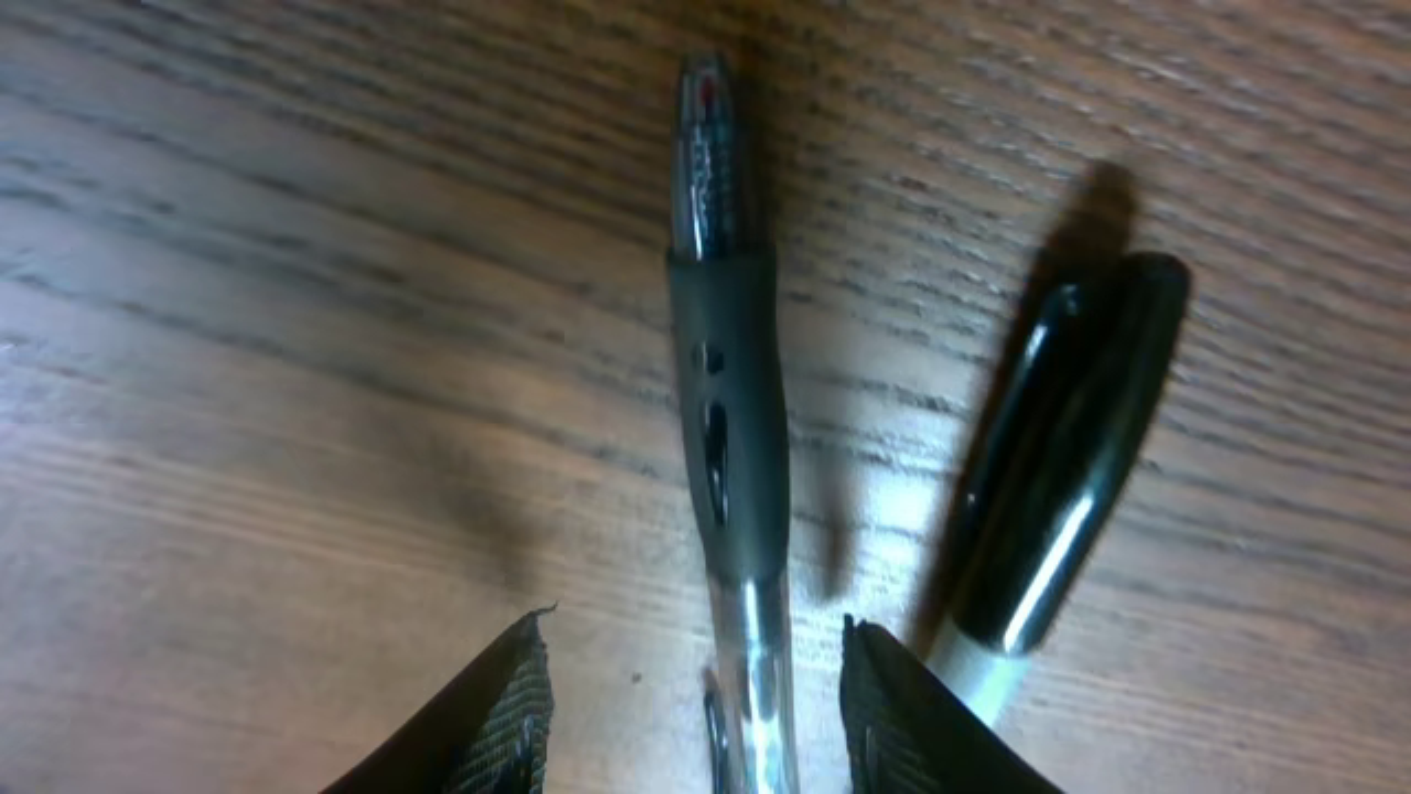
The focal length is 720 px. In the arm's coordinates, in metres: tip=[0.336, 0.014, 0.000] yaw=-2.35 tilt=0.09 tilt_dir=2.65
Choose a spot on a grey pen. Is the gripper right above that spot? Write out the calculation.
Grey pen: pixel (722, 250)
Going straight down, the gripper lands at: (696, 593)
Error right in the picture ≈ 0.002 m
Error up in the picture ≈ 0.054 m
Picture right, in the arm's axes = (cos(yaw), sin(yaw)) = (cos(-2.35), sin(-2.35)) = (-0.703, -0.711)
Picture up, in the arm's axes = (-sin(yaw), cos(yaw)) = (0.711, -0.703)
Move = error right × picture right + error up × picture up = 0.002 × (-0.703, -0.711) + 0.054 × (0.711, -0.703) = (0.037, -0.039) m
Goal = tip + move = (0.336, 0.014) + (0.037, -0.039) = (0.373, -0.025) m
Length of the move = √(0.037² + (-0.039)²) = 0.054 m
Lined up (within 0.02 m)? 0.054 ≥ 0.02, so no
